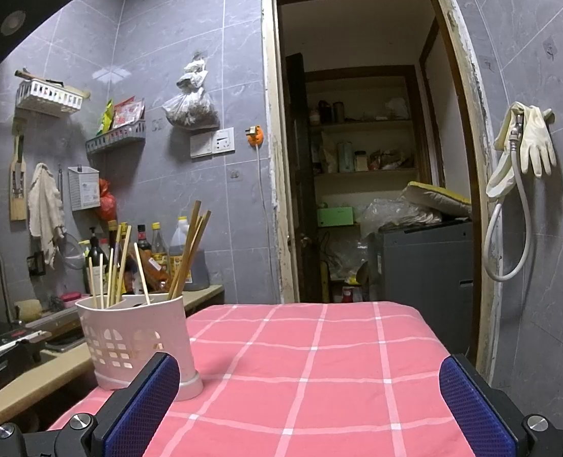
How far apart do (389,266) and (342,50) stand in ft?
5.680

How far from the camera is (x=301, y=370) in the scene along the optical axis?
39.3 centimetres

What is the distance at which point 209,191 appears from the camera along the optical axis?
3.560 feet

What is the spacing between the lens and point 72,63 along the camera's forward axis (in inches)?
37.31

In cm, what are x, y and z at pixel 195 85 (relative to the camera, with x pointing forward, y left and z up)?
(100.3, 31.0, 51.4)

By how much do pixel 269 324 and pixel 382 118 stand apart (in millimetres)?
1992

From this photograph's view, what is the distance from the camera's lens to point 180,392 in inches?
13.21

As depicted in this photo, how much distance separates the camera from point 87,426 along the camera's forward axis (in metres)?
0.060

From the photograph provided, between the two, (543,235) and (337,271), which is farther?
(337,271)

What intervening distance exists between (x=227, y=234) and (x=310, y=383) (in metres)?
0.773

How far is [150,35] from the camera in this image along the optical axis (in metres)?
1.142

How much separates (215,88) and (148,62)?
1.320 feet

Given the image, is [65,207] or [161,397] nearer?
[161,397]

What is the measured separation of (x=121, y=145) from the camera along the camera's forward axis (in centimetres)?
114.5

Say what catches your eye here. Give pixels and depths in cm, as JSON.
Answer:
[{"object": "tablecloth", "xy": [334, 408], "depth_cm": 29.2}, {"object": "hose", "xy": [527, 215], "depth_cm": 72.0}, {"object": "open doorway", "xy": [370, 153], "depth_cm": 222.3}, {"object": "holder", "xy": [136, 337], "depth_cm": 33.6}]

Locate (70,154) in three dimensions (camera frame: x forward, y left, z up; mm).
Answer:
(1001, 826, 314)

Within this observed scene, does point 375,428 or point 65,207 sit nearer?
point 375,428

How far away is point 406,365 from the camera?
0.363 m
